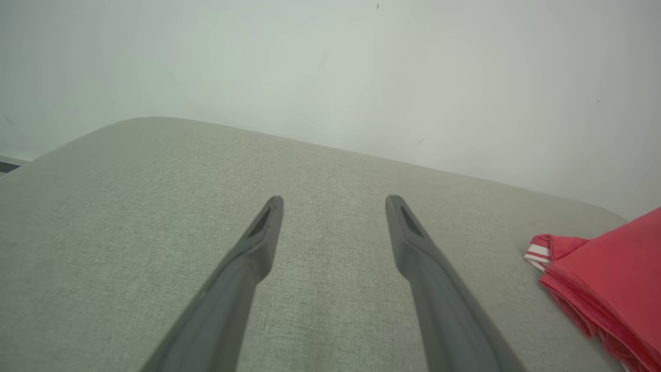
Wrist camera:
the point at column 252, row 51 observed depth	51.9 centimeters
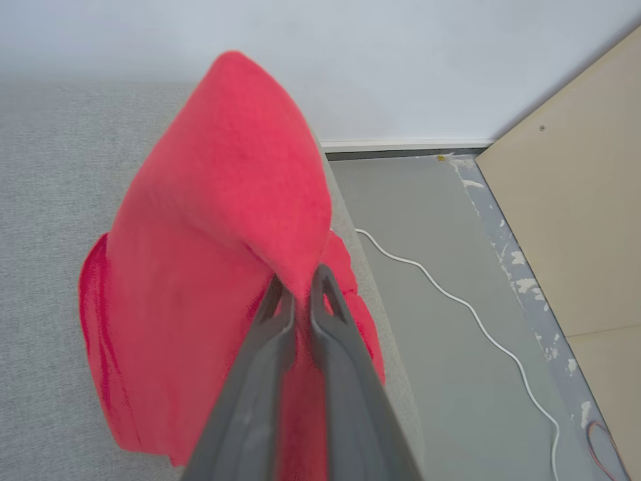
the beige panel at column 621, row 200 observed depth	72.6 centimeters
